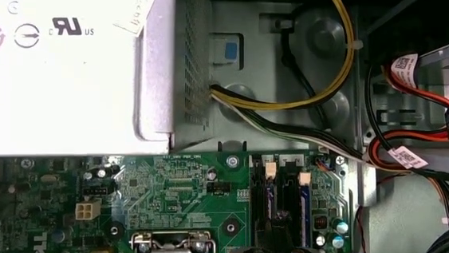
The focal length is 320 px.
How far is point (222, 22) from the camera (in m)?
0.229
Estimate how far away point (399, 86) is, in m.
0.168
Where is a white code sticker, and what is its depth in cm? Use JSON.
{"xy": [404, 65], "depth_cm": 16.4}
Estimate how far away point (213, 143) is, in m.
0.220
